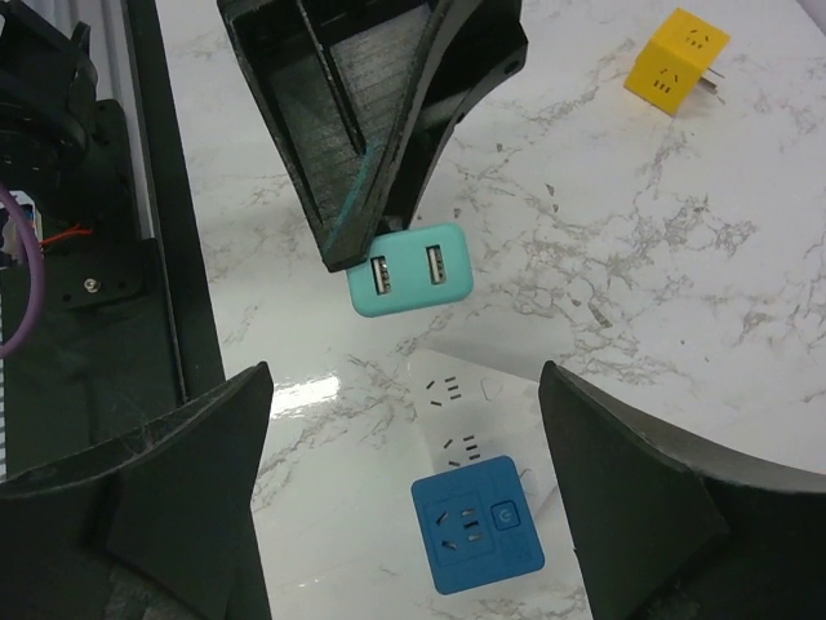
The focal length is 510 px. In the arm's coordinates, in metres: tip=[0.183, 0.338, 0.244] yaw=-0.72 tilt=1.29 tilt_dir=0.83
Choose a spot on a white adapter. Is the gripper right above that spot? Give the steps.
White adapter: pixel (478, 412)
Where the gripper would land: (382, 473)
Error right in the picture ≈ 0.063 m
Error up in the picture ≈ 0.035 m
Picture right, in the arm's axes = (cos(yaw), sin(yaw)) = (cos(-0.72), sin(-0.72)) = (0.752, -0.659)
Picture up, in the arm's axes = (-sin(yaw), cos(yaw)) = (0.659, 0.752)
Move = error right * picture right + error up * picture up = 0.063 * (0.752, -0.659) + 0.035 * (0.659, 0.752) = (0.070, -0.015) m
New position = tip + move = (0.183, 0.338) + (0.070, -0.015) = (0.253, 0.323) m
Length of the move = sqrt(0.070^2 + (-0.015)^2) = 0.072 m
Lined up (within 0.02 m)? 0.072 >= 0.02, so no
